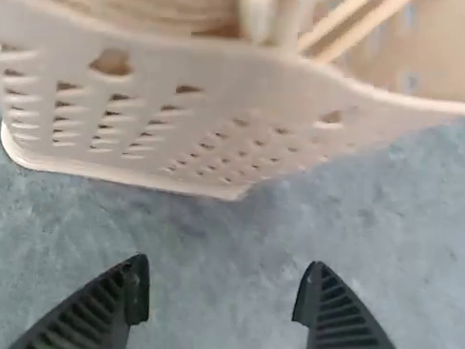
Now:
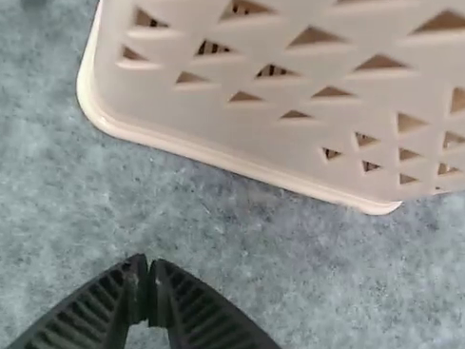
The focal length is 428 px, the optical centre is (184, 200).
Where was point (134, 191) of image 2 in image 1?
[50, 204]
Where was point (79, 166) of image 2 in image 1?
[9, 193]
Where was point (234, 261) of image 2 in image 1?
[125, 243]
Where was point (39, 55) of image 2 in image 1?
out of view
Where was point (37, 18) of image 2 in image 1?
out of view
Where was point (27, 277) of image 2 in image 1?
out of view
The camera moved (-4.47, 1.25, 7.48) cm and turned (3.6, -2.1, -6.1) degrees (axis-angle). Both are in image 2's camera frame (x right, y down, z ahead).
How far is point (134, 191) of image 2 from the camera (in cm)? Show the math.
Match in image 1: (50, 204)
Lens distortion: small
With the camera's turn undone = (50, 204) rotated by (-3.6, 2.1, 6.1) degrees = (66, 217)
Parallax in x = 66 - 134 = -68 px
Pixels from centre = 66 - 184 = -118 px
Depth = (focal length * move right - pixels from centre * move ahead) / parallax = (428 * (-4.47) - (-118) * 7.48) / (-68) = (-1913.16 - (-882.64)) / (-68) = -1030.52 / (-68) = 15.2 cm
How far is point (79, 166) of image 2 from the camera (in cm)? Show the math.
Match in image 1: (9, 193)
Lens distortion: small
With the camera's turn undone = (9, 193) rotated by (-3.6, 2.1, 6.1) degrees = (27, 202)
Parallax in x = 27 - 79 = -52 px
Pixels from centre = 27 - 184 = -157 px
Depth = (focal length * move right - pixels from centre * move ahead) / parallax = (428 * (-4.47) - (-157) * 7.48) / (-52) = (-1913.16 - (-1174.36)) / (-52) = -738.8 / (-52) = 14.2 cm
